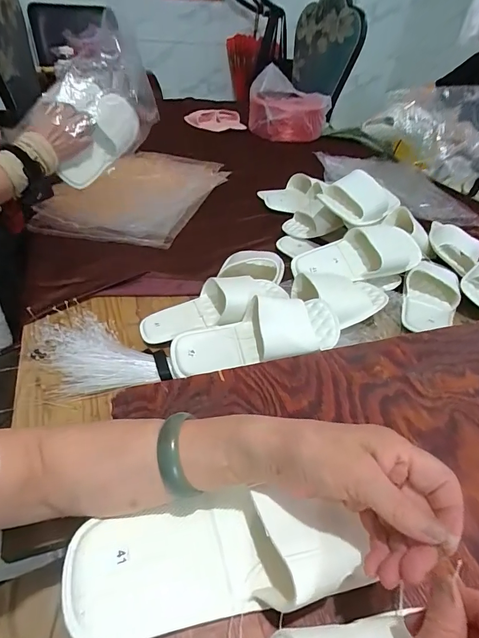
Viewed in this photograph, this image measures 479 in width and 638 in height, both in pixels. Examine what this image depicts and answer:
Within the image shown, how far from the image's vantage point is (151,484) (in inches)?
11.17

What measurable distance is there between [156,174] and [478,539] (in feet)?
3.422

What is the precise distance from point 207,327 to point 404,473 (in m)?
0.344

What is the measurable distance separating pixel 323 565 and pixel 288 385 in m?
0.210

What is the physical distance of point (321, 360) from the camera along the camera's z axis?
1.546 feet

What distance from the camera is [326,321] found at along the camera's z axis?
52.5 cm

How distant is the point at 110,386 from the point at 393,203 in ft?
2.340

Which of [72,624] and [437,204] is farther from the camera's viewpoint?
[437,204]

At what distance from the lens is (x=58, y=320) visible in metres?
0.542

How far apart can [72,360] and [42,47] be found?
187.0 centimetres

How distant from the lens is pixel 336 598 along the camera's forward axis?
27.6 centimetres

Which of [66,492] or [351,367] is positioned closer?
[66,492]

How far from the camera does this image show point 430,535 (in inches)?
8.52

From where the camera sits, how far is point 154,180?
40.30 inches

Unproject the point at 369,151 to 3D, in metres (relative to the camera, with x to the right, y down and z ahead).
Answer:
(0.528, -0.680, 1.495)

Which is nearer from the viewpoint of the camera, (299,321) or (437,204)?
(299,321)

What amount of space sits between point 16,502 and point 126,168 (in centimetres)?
90.3

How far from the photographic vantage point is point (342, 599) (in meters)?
0.276

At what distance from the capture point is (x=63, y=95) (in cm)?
71.9

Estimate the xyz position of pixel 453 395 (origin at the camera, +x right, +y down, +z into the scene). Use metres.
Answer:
(0.259, 0.092, 0.444)

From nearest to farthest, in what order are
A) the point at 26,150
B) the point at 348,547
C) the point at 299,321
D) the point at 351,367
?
the point at 348,547 → the point at 351,367 → the point at 299,321 → the point at 26,150

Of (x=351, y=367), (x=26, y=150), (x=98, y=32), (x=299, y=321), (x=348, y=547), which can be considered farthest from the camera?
(x=98, y=32)

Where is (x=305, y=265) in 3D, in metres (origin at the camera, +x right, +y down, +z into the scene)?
(0.121, -0.098, 0.676)
